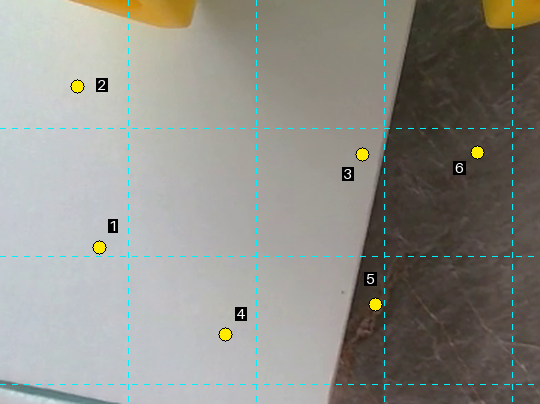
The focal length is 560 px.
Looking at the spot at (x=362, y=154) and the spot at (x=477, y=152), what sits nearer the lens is the spot at (x=362, y=154).
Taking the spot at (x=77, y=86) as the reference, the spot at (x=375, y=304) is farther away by 29 mm.
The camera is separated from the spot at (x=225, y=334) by 103 mm.
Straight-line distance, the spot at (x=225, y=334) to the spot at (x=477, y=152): 65 mm.
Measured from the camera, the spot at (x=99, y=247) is 108 mm away.
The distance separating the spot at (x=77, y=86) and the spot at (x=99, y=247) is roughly 29 mm.
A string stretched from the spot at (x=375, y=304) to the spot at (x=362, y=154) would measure 55 mm.
